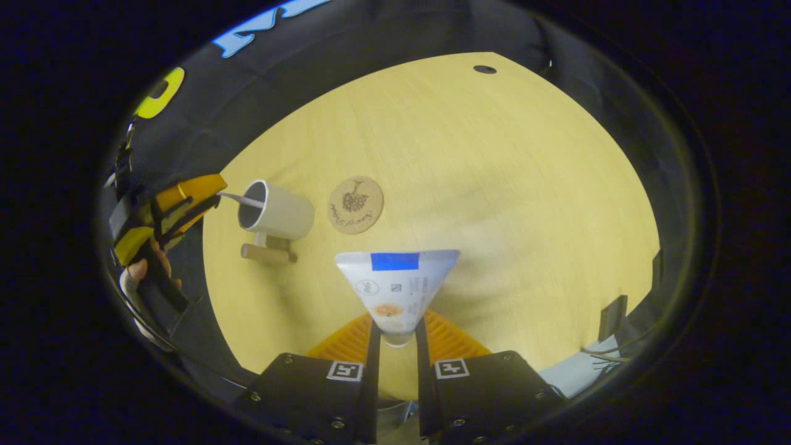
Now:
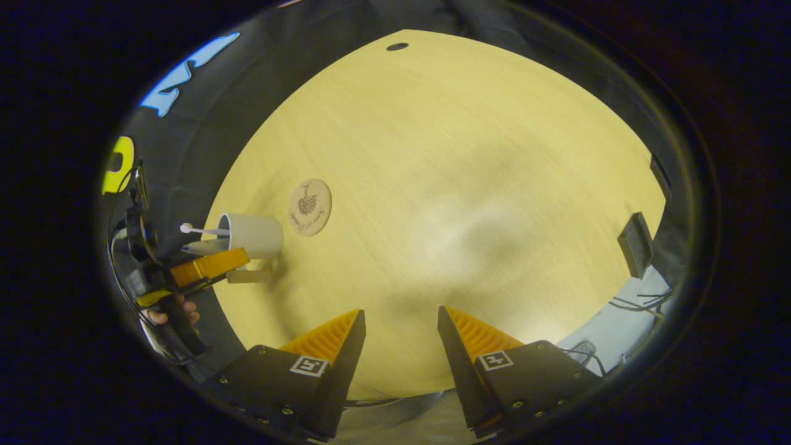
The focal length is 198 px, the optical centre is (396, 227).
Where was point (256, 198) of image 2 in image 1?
[290, 171]
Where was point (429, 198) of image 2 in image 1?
[478, 237]
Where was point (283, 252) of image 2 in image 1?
[308, 238]
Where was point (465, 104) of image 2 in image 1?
[534, 160]
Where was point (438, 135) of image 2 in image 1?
[504, 181]
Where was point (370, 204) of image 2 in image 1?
[422, 224]
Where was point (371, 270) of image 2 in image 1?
hidden
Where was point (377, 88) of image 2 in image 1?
[460, 108]
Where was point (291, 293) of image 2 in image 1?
[300, 280]
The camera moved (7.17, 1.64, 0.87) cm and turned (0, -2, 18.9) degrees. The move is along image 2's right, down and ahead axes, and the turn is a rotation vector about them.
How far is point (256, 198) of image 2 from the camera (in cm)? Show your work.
In image 1: (290, 171)
Lens distortion: too large to triangulate
Depth by eye ~ 35.4 cm
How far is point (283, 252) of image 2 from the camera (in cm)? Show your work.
In image 1: (308, 238)
Lens distortion: too large to triangulate
Depth by eye ~ 30.2 cm
